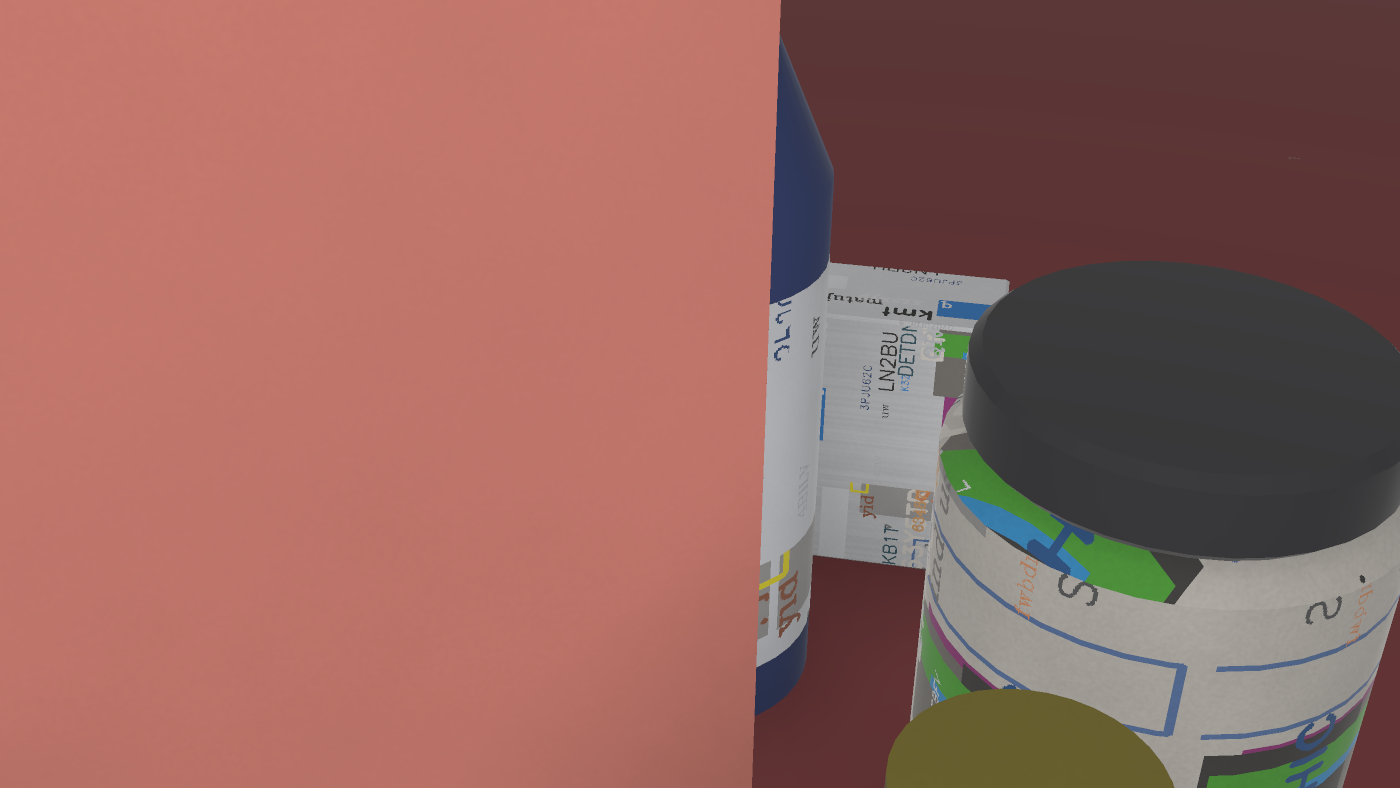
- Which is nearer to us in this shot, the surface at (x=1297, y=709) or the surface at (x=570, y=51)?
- the surface at (x=570, y=51)
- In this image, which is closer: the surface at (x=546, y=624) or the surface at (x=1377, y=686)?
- the surface at (x=546, y=624)
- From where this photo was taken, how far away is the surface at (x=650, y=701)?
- approximately 21.2 cm
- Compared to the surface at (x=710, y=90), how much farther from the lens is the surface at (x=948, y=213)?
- approximately 43.8 cm
